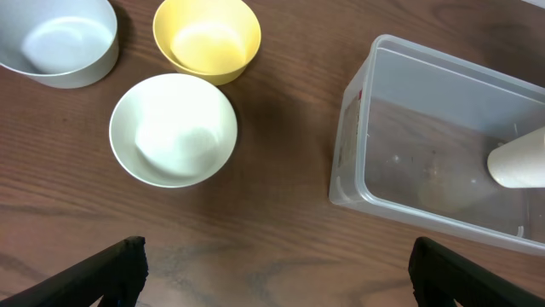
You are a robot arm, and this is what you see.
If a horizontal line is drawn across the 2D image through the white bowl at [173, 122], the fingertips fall below it.
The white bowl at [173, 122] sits 0.255 m from the gripper's fingertips.
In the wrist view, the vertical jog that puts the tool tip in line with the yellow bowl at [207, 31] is 0.058 m up.
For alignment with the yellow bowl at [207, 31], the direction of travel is left.
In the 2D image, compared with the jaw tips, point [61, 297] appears lower.
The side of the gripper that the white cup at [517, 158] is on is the right.
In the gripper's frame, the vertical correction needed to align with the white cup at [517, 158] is 0.079 m down.
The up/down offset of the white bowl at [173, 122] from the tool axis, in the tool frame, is 0.033 m down.
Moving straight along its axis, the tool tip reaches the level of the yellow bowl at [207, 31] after 0.323 m.
